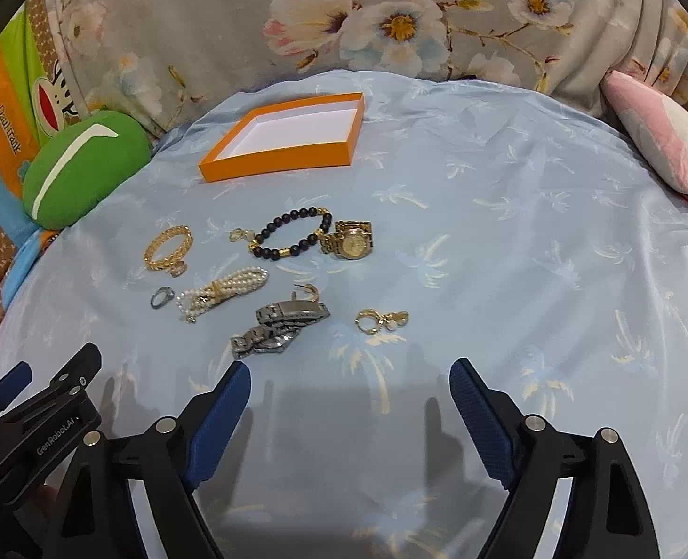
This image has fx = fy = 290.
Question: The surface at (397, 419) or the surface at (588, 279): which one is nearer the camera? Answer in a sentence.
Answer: Of the surface at (397, 419) and the surface at (588, 279), the shallower in depth is the surface at (397, 419).

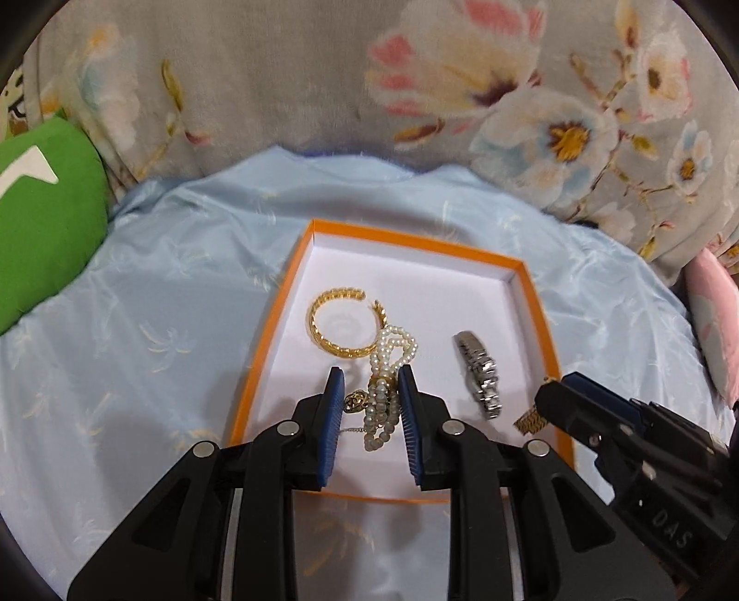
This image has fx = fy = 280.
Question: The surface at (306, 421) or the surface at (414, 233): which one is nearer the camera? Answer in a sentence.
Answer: Of the surface at (306, 421) and the surface at (414, 233), the shallower in depth is the surface at (306, 421).

